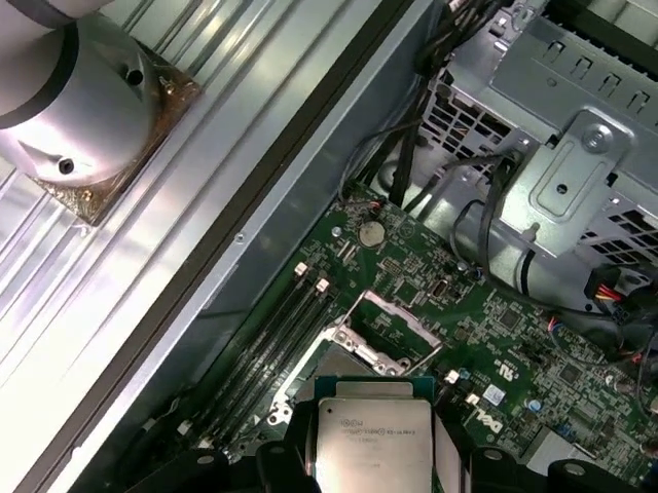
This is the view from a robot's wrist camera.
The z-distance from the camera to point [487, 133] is 270 mm.
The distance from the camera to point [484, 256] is 271 mm.
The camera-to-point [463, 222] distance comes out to 333 mm.
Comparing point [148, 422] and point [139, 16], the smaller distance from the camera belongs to point [148, 422].
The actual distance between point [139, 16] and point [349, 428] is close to 421 mm.
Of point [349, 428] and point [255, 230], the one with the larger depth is point [255, 230].
